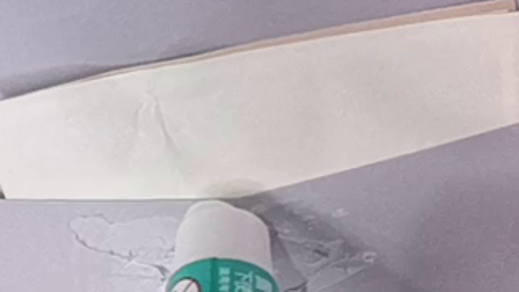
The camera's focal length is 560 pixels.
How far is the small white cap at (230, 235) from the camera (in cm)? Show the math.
Real size ≈ 1.9 cm
Edge pixels: (177, 235), (269, 236)
Size in the image = √((269 - 177)² + (236 - 235)²) = 92 px
Depth = focal length × real size / size in the image = 560 × 1.9 / 92 = 11.6 cm
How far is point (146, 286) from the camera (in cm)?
13.9
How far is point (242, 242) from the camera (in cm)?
11.0
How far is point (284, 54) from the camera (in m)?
0.12
